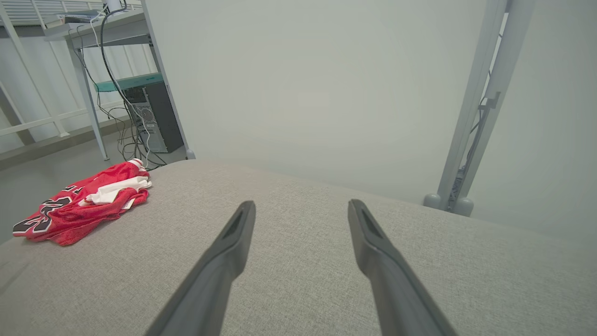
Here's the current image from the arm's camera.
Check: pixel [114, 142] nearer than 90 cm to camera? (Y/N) N
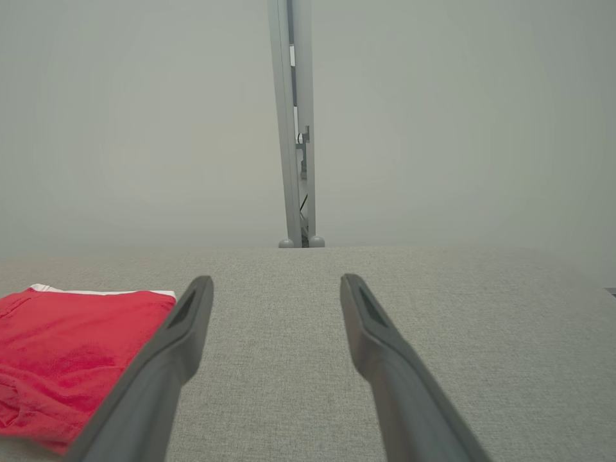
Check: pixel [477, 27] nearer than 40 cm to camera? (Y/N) N
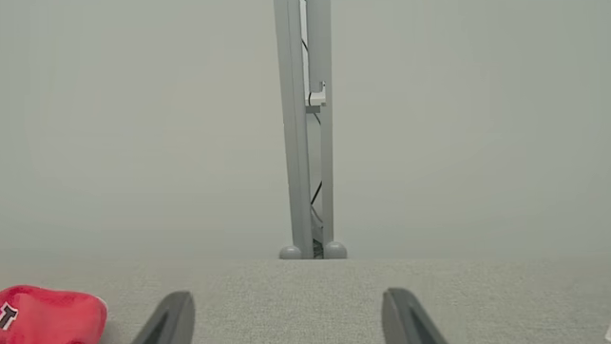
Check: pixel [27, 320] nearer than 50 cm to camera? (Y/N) Y
